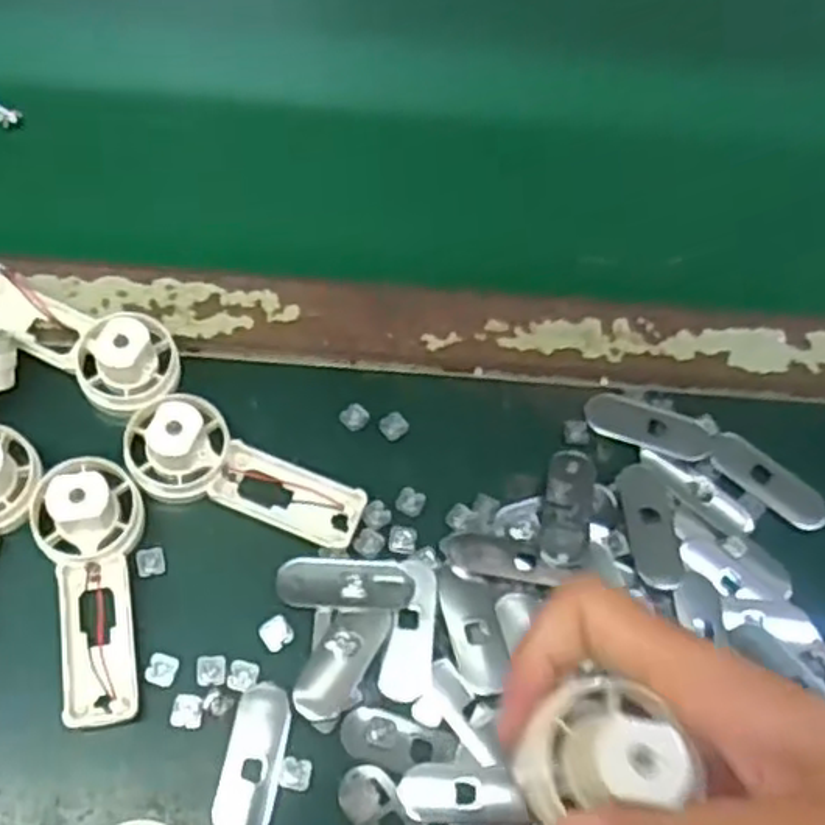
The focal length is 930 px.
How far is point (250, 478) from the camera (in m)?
0.338
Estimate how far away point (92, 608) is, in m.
0.310
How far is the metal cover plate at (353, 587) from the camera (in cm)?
34.2
